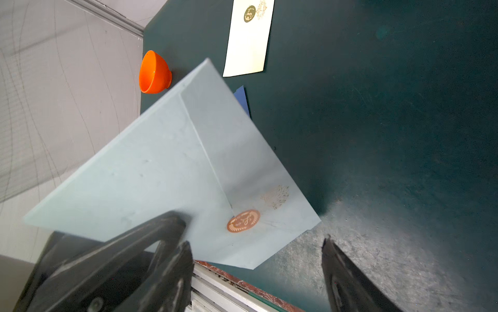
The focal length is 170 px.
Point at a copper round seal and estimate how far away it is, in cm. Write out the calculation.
Position in the image: (246, 219)
Edges: (227, 228), (260, 214)
Size in pixels = √((260 − 227)² + (228 − 214)²) = 36 px
Real size ≈ 3.1 cm
Distance = focal length × real size ÷ size in pixels = 170 × 3.1 ÷ 36 = 14.6 cm
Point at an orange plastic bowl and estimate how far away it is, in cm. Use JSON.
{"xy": [154, 76], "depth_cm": 46.6}
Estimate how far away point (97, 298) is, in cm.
11.0
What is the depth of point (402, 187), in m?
0.188
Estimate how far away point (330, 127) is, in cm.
23.7
